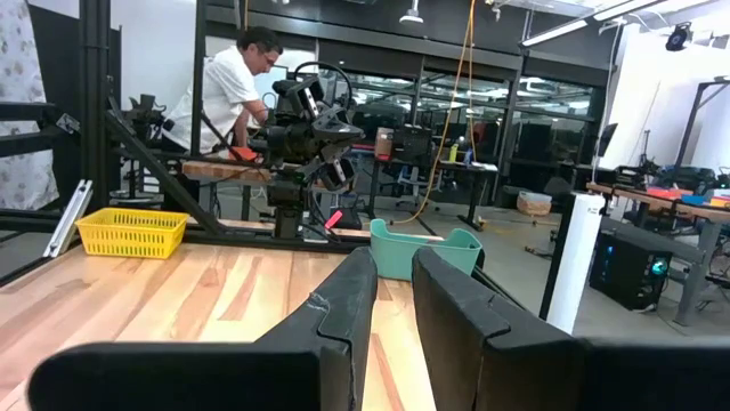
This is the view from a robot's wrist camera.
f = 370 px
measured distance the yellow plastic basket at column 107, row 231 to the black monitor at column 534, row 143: 491.2 centimeters
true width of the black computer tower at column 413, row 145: 38.4 centimeters
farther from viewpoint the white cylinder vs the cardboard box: the cardboard box
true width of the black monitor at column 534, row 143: 39.7 centimeters
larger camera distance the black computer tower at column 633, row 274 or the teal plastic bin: the black computer tower
